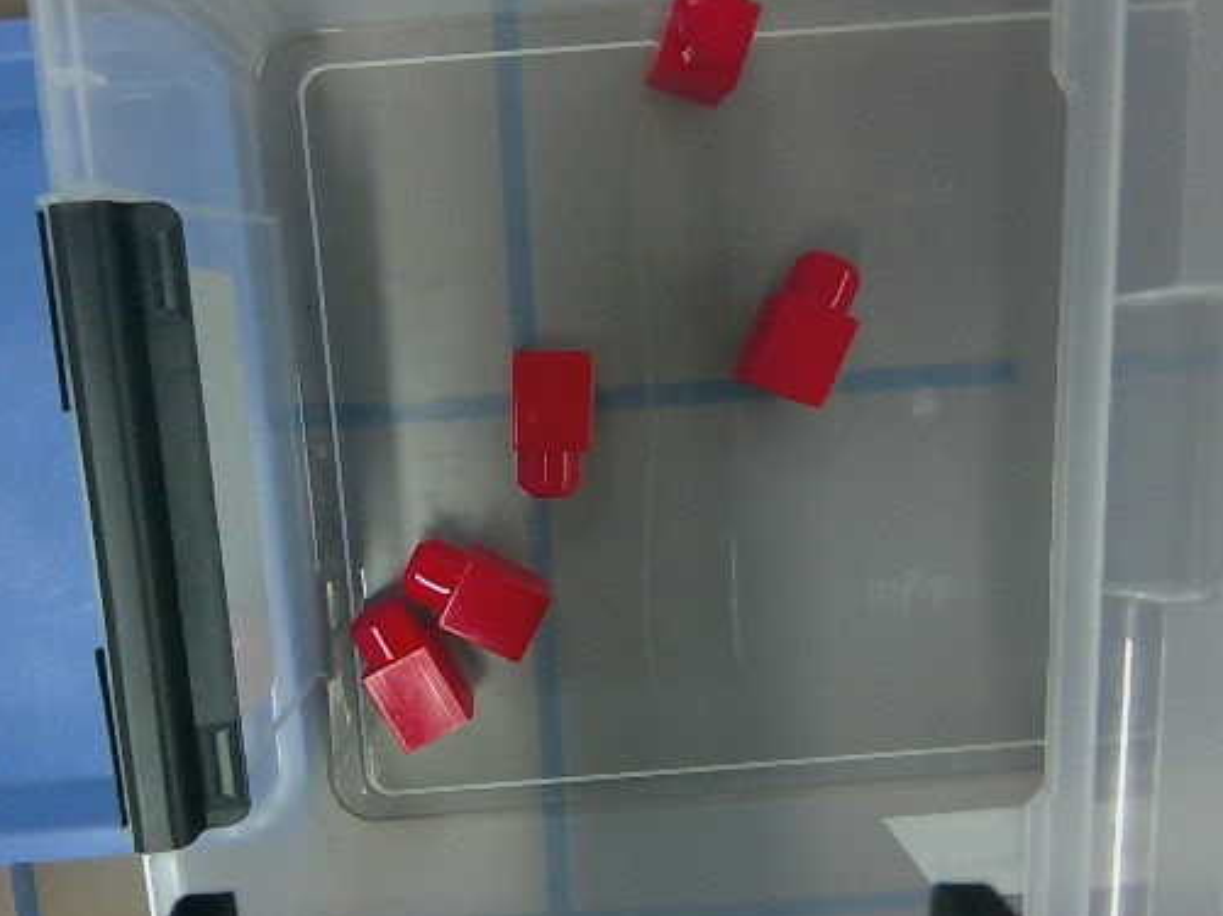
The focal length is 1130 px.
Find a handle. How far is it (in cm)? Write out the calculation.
Position in the image: (111, 255)
Edges: (107, 201), (193, 835)
Size in the image = sqrt((193 - 107)**2 + (835 - 201)**2) = 640 px
True size ~ 17.1 cm
Depth = focal length * true size / size in the image = 1130 * 17.1 / 640 = 30.2 cm
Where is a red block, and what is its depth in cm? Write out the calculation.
Position in the image: (491, 599)
Edges: (411, 564), (539, 624)
Size in the image = sqrt((539 - 411)**2 + (624 - 564)**2) = 141 px
True size ~ 5.5 cm
Depth = focal length * true size / size in the image = 1130 * 5.5 / 141 = 44.1 cm
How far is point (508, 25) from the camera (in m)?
0.437
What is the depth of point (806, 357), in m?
0.425
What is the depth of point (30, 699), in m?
0.482
